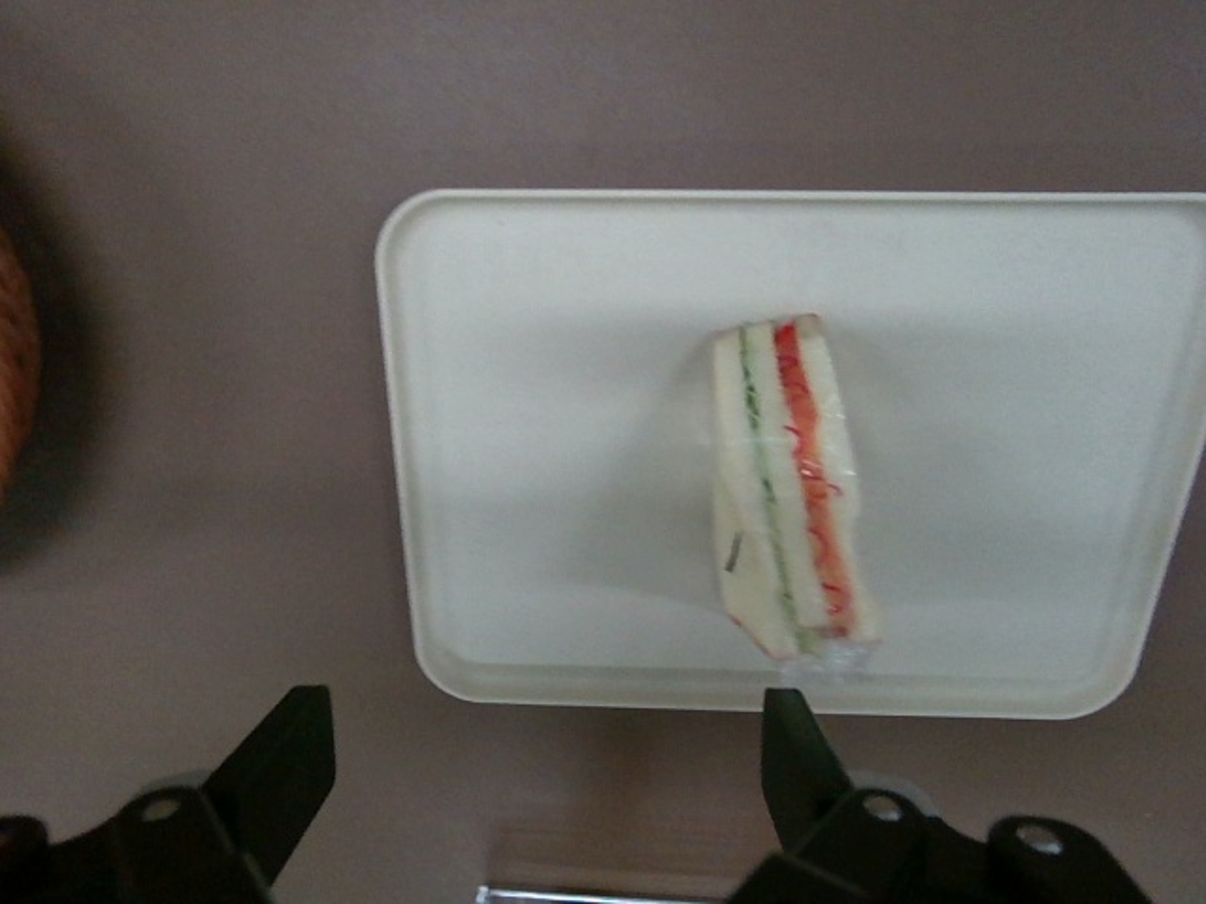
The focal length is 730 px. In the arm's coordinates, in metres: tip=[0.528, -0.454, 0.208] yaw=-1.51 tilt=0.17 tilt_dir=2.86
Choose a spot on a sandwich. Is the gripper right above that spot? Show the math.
Sandwich: at (792, 490)
Spot straight below the gripper: (603, 435)
Offset right in the image ≈ 0.078 m
Offset up in the image ≈ -0.002 m
Image right, in the arm's axes = (cos(yaw), sin(yaw)) = (cos(-1.51), sin(-1.51)) = (0.061, -0.998)
Image up, in the arm's axes = (-sin(yaw), cos(yaw)) = (0.998, 0.061)
Move = offset right · image right + offset up · image up = 0.078 · (0.061, -0.998) + (-0.002) · (0.998, 0.061) = (0.003, -0.078) m
Goal = tip + move = (0.528, -0.454) + (0.003, -0.078) = (0.531, -0.532) m
Distance to move = √(0.003² + (-0.078)²) = 0.078 m
Lined up (within 0.02 m)? 0.078 ≥ 0.02, so no
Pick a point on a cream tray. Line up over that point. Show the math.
Cream tray: at (549, 417)
Spot straight below the gripper: (603, 435)
Offset right in the image ≈ -0.026 m
Offset up in the image ≈ 0.010 m
Image right, in the arm's axes = (cos(yaw), sin(yaw)) = (cos(-1.51), sin(-1.51)) = (0.061, -0.998)
Image up, in the arm's axes = (-sin(yaw), cos(yaw)) = (0.998, 0.061)
Move = offset right · image right + offset up · image up = -0.026 · (0.061, -0.998) + 0.010 · (0.998, 0.061) = (0.008, 0.027) m
Goal = tip + move = (0.528, -0.454) + (0.008, 0.027) = (0.536, -0.427) m
Distance to move = √(0.008² + 0.027²) = 0.028 m
Lined up already (within 0.02 m)? 0.028 ≥ 0.02, so no
